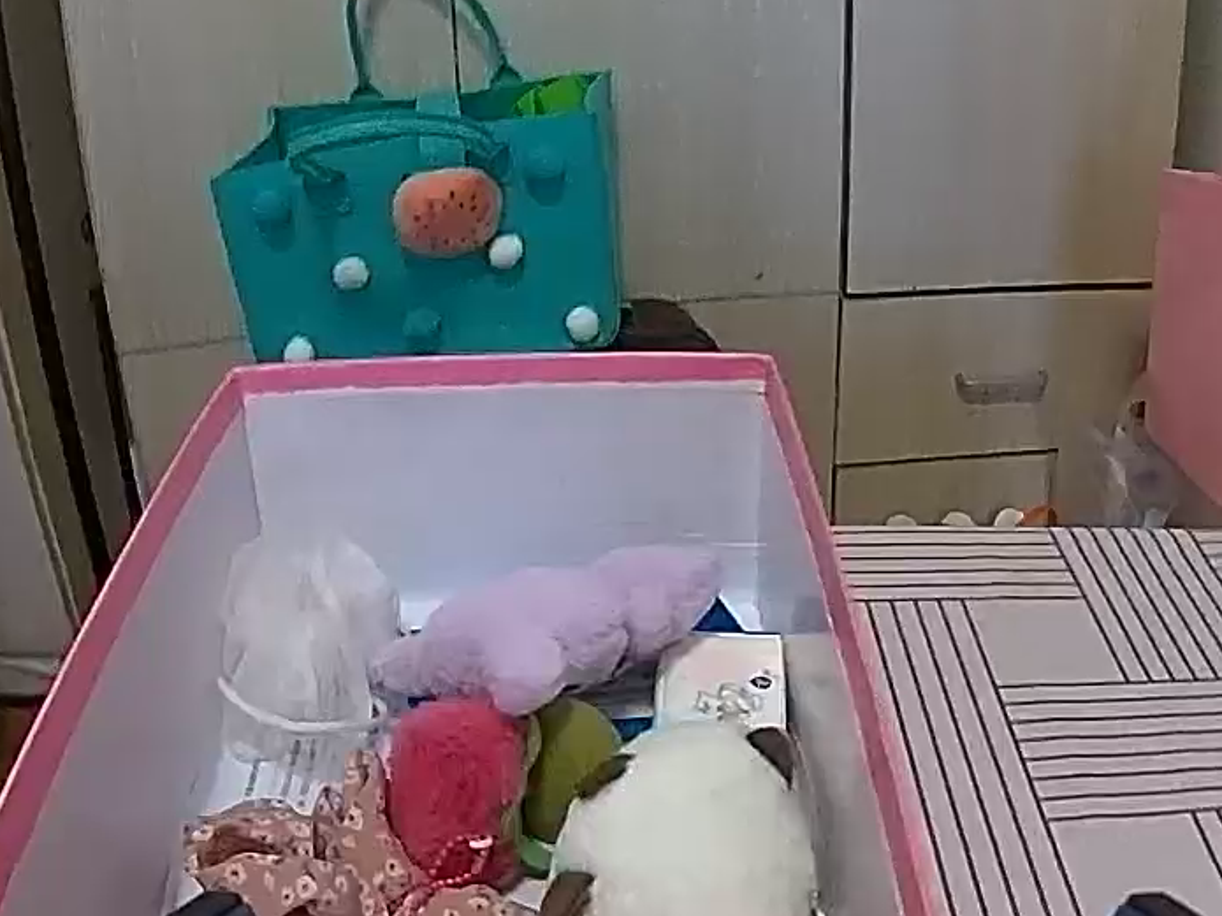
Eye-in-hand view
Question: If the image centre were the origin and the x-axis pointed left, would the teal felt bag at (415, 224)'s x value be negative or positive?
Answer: positive

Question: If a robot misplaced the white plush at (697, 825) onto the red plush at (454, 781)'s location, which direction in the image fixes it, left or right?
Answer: right

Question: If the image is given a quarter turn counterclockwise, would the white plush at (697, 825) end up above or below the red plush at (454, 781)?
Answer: above

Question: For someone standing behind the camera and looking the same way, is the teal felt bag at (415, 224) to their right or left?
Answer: left

